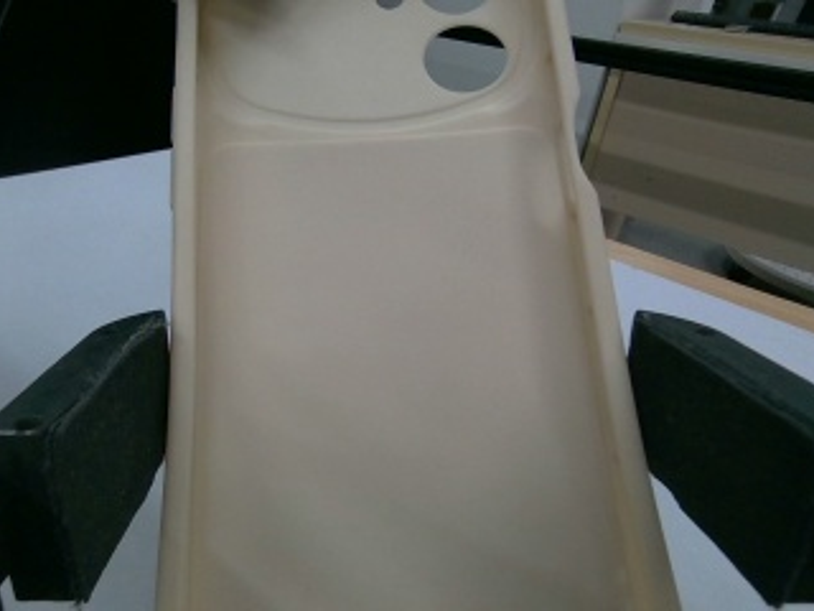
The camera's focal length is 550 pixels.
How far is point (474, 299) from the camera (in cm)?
11.4
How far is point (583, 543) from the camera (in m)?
0.093
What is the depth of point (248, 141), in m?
0.130
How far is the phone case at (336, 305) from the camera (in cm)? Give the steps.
True size ≈ 7.8 cm
Edges: (174, 305), (614, 305)
Apparent size = 614 - 174 = 440 px
Distance from the camera = focal length * true size / apparent size = 550 * 7.8 / 440 = 9.8 cm
